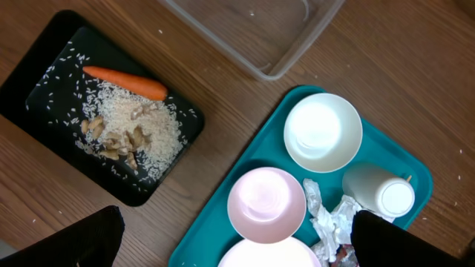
Find the displacement vector from the gripper fingertips to the white cup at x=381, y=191, in mm, with components along the camera axes, x right, y down, z forward.
199, 46, 235
